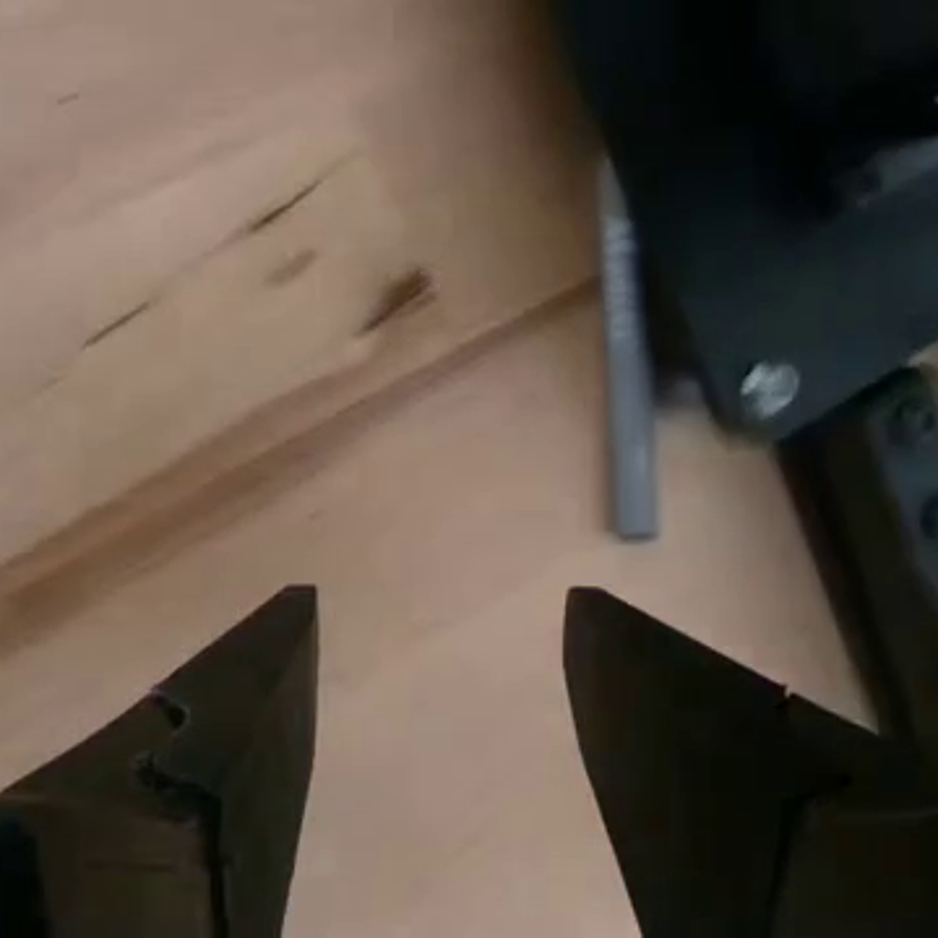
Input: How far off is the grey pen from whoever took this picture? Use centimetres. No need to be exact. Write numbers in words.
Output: Fifteen centimetres
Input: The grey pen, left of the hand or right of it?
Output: Right
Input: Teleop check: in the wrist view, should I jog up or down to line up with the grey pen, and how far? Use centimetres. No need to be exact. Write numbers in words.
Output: Two centimetres up
